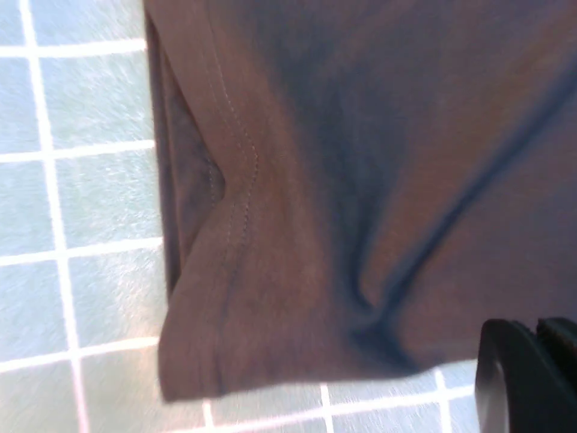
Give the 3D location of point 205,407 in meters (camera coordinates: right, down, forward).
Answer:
(-0.033, 0.076, 0.218)

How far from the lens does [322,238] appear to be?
216mm

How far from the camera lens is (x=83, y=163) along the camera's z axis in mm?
218

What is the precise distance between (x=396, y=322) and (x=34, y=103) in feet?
0.546

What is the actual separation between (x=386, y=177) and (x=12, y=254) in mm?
149

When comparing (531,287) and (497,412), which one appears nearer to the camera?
(497,412)

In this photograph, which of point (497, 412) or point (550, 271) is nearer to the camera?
point (497, 412)

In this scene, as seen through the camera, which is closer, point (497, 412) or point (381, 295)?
point (497, 412)

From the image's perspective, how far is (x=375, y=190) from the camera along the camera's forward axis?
0.216 m

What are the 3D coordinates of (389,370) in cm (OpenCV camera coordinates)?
(4.1, 6.2, 21.7)

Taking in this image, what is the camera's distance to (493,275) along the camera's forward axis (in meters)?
0.217

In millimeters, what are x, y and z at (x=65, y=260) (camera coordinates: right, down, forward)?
(-87, 17, 218)

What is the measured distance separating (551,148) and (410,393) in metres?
0.114

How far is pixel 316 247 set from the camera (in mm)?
216

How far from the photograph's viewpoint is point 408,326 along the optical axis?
21.7cm

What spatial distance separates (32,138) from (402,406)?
18.1cm

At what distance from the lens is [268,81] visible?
211 mm

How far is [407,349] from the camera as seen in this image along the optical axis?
0.217 m

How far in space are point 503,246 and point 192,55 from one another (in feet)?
0.472

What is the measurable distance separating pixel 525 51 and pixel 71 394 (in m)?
0.224

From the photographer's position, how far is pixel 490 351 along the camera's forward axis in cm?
10.8
